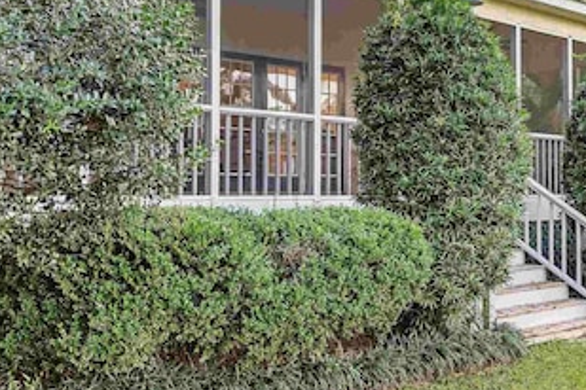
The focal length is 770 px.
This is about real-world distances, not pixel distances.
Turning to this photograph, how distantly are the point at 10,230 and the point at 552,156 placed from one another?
8202 millimetres

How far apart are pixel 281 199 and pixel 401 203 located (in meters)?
1.66

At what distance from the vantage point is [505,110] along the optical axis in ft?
20.9

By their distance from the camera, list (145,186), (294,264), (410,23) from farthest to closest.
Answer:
(410,23) → (294,264) → (145,186)

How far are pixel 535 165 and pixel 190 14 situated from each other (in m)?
6.85

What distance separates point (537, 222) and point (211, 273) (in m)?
4.82

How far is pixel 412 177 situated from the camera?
6.23m

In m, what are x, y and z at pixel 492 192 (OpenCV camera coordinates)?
(1.65, -0.02, 6.27)

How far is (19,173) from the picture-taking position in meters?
4.10

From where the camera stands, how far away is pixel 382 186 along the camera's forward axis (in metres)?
6.45

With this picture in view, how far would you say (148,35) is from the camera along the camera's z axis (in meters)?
4.23

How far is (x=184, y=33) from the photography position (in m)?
4.49

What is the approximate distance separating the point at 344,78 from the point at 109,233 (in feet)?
29.0

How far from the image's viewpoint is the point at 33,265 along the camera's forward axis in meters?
4.43

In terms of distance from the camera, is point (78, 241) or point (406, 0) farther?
point (406, 0)

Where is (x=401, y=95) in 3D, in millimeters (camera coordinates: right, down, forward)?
(912, -838, 6376)

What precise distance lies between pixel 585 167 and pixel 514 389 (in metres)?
3.56

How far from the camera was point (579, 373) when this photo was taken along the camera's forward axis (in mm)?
5951

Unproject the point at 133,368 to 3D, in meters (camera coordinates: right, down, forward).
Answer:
(-0.93, 1.01, 4.72)

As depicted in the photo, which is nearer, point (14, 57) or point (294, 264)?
point (14, 57)

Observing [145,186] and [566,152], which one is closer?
[145,186]

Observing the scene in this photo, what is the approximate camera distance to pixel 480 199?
6225 millimetres

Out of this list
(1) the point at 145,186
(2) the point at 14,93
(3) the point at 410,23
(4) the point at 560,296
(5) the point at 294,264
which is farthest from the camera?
(4) the point at 560,296
